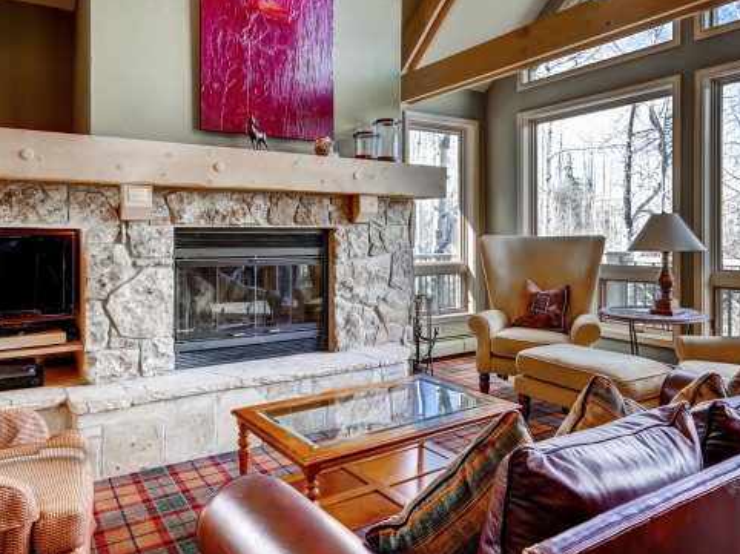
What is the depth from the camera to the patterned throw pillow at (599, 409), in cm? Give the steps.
Opposite edges: (554, 435), (642, 405)
Real span across the view ≈ 21.0 cm
Span in the image = √((642 − 554)² + (435 − 405)²) = 93 px
Focal length ≈ 570 px
Depth = focal length × real span ÷ span in the image = 570 × 21.0 ÷ 93 = 128.7 cm
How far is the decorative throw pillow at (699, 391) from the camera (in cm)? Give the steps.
Opposite edges: (669, 402), (725, 385)
Real span across the view ≈ 14.9 cm
Span in the image = √((725 − 669)² + (402 − 385)²) = 59 px
Depth = focal length × real span ÷ span in the image = 570 × 14.9 ÷ 59 = 143.9 cm
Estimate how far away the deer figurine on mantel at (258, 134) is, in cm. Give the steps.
Opposite edges: (251, 114), (264, 150)
Real span across the view ≈ 22.4 cm
Span in the image = √((264 − 251)² + (150 − 114)²) = 38 px
Depth = focal length × real span ÷ span in the image = 570 × 22.4 ÷ 38 = 336.0 cm
